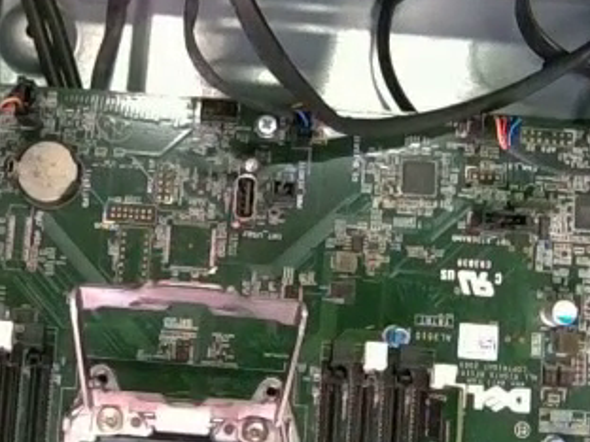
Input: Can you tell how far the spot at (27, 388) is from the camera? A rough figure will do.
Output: I'd estimate 230 mm.
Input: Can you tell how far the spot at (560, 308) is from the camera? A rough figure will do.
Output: I'd estimate 251 mm.
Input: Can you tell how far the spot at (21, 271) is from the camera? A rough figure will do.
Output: I'd estimate 238 mm.
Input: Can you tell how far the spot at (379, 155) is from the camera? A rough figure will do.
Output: I'd estimate 260 mm.
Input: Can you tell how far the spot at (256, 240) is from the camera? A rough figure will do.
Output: I'd estimate 250 mm.
